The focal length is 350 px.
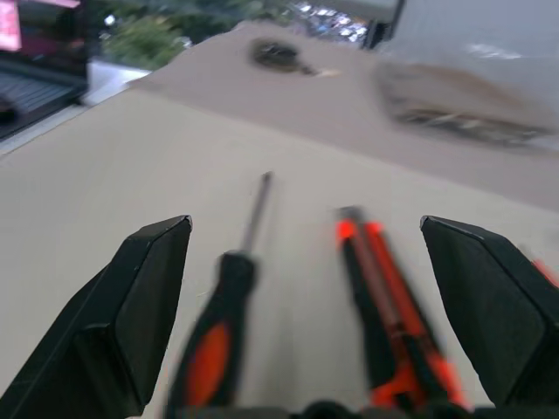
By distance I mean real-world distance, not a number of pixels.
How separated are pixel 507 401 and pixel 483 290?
2.2cm

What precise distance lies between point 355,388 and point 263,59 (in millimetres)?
436

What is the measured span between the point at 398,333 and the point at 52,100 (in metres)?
0.691

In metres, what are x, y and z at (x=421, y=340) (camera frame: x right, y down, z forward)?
(0.066, 0.060, 0.157)

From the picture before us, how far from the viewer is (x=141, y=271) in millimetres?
68

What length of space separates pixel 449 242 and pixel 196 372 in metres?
0.102

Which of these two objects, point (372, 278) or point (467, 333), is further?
point (372, 278)

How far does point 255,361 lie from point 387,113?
1.109 feet

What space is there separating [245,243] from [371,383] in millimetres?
101

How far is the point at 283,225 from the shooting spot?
225 millimetres

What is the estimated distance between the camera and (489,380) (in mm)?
72

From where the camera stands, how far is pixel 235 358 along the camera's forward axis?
0.140 meters

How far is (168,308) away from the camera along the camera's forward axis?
0.268ft

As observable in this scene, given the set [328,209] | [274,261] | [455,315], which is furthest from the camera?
[328,209]

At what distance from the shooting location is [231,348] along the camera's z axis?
14.1 centimetres

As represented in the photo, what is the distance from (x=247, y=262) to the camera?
0.608 ft

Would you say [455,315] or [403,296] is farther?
[403,296]

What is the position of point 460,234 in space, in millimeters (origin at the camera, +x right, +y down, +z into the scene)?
(45, 6, 83)

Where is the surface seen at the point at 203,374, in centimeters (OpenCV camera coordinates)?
(-2.8, 6.2, 13.0)

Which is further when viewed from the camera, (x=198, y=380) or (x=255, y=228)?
(x=255, y=228)

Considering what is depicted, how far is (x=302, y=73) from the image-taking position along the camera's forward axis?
472mm

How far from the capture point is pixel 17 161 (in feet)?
0.769

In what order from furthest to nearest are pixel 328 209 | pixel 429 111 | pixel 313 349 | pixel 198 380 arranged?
1. pixel 429 111
2. pixel 328 209
3. pixel 313 349
4. pixel 198 380
